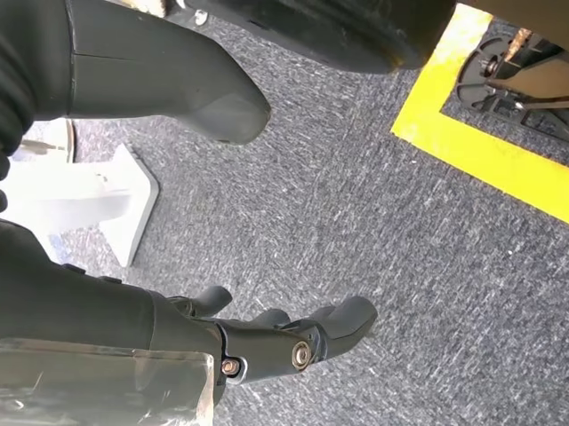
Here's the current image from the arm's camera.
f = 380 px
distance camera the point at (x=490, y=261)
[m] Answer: The camera is 0.517 m from the point at (x=490, y=261).
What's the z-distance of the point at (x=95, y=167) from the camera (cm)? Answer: About 125.2 cm.
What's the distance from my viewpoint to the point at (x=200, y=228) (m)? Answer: It's 1.015 m away.
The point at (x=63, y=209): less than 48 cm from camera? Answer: Nope.
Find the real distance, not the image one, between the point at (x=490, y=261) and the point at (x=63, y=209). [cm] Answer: Straight line: 108.6 cm.
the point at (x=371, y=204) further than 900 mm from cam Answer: Nope.
